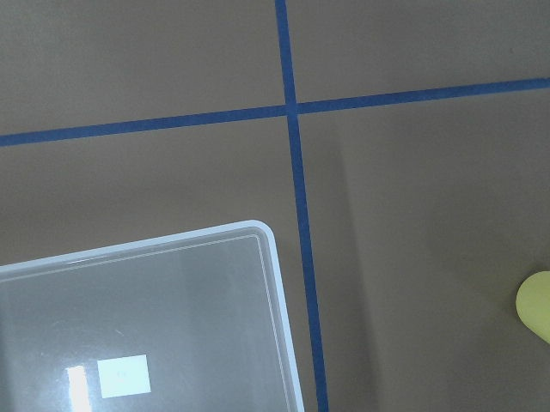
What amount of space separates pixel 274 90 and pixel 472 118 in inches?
7.17

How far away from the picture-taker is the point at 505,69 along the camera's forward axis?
364 millimetres

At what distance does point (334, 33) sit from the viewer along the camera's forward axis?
0.364m

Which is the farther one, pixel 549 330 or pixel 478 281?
pixel 478 281

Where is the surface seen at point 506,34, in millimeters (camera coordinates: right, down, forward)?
(211, -159, 363)

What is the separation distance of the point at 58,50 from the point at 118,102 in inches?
2.86

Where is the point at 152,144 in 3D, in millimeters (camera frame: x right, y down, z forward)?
(-112, -58, 365)

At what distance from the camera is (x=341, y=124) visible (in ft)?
1.197

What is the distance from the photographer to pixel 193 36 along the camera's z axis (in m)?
0.364

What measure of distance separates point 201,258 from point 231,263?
28 millimetres

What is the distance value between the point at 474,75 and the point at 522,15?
7.0 cm

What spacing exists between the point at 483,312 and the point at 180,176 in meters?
0.305

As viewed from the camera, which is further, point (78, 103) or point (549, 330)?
point (78, 103)

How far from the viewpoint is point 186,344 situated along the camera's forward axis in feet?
1.193

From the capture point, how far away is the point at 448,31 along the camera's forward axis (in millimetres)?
363

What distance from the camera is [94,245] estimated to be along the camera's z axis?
36.4cm

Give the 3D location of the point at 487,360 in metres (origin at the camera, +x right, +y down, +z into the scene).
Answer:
(0.195, 0.141, 0.366)

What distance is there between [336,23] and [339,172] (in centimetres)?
13.6

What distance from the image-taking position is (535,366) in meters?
0.367

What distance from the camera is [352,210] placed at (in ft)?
1.199
